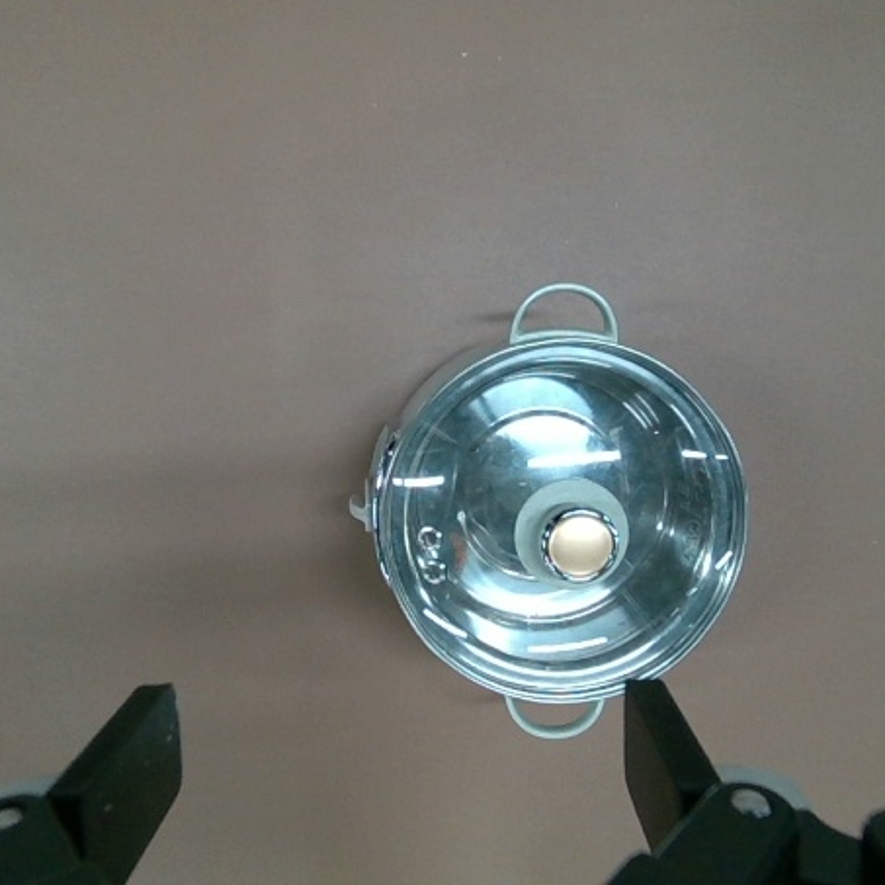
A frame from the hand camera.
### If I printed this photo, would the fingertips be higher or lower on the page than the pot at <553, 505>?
The fingertips are lower in the photo.

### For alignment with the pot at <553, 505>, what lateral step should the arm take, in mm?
About 74 millimeters right, I think.

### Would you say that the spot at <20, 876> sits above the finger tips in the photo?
No.

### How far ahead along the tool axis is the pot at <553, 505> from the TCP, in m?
The pot at <553, 505> is 0.288 meters ahead.

